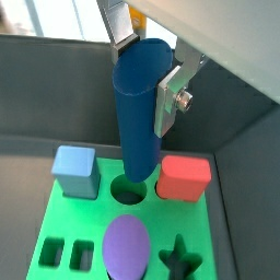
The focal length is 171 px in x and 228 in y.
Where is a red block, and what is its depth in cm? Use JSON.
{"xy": [185, 177], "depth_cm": 21.5}
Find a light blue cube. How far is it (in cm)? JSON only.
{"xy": [74, 172], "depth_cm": 21.1}
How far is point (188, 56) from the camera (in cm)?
10.0
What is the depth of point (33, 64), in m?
0.27
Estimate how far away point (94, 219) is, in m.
0.24
